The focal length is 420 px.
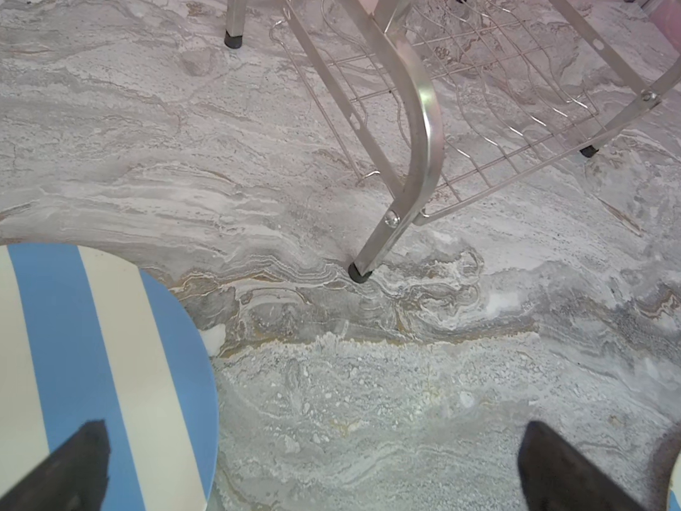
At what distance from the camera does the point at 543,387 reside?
334mm

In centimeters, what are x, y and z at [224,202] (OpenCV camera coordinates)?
(-8.6, -3.7, 30.5)

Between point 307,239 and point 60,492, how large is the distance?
9.67 inches

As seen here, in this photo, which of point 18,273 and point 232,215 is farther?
point 232,215

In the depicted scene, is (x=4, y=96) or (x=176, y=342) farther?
(x=4, y=96)

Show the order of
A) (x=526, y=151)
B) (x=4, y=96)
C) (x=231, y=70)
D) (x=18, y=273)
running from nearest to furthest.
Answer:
(x=18, y=273) < (x=4, y=96) < (x=231, y=70) < (x=526, y=151)

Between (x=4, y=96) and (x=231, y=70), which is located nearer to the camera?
(x=4, y=96)

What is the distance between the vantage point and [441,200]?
37.4 cm

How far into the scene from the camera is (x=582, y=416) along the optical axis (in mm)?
335

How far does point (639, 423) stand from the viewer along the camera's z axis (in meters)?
0.349

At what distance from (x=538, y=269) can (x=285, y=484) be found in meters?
0.259

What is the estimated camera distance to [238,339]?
0.898 feet

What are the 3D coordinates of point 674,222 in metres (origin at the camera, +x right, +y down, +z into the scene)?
(0.344, -0.035, 0.463)

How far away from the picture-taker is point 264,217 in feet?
1.020

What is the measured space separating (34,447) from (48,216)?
0.127m

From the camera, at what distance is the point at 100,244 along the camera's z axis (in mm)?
267

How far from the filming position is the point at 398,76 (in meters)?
0.201

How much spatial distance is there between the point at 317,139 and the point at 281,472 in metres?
0.231

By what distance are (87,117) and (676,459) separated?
483mm

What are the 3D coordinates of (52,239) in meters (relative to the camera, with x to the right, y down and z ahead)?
(-0.183, -0.010, 0.258)

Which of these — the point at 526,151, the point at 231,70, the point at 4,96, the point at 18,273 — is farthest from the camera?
the point at 526,151

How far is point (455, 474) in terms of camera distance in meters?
0.288

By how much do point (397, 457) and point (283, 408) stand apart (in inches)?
3.01
